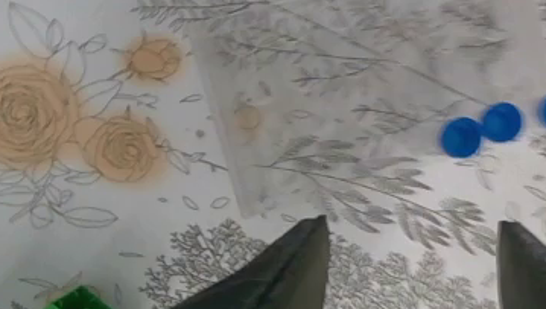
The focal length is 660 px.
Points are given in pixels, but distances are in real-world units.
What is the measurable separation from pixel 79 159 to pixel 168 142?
3.5cm

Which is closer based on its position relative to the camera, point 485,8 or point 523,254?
point 523,254

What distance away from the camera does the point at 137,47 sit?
0.287m

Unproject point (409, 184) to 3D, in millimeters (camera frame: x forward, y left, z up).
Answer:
(279, -59, -13)

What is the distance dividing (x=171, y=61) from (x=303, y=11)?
0.058m

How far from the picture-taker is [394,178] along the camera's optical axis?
279 millimetres

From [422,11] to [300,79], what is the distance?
0.198 feet

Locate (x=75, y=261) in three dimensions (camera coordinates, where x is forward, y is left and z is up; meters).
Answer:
(0.289, 0.078, -0.043)

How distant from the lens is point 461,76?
27.6cm

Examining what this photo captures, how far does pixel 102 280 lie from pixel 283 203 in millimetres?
79

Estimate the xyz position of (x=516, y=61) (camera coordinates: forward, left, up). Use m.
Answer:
(0.274, -0.107, 0.041)

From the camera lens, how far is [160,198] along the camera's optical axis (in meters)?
0.286

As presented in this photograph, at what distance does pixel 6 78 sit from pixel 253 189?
0.107 m

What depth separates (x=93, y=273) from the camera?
289 mm

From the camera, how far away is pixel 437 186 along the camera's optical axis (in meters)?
0.278

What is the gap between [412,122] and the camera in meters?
0.278

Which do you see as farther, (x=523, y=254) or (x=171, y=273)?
(x=171, y=273)

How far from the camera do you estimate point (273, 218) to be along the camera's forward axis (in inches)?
11.14

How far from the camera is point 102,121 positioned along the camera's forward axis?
0.288 metres

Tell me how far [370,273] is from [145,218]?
9.6 cm
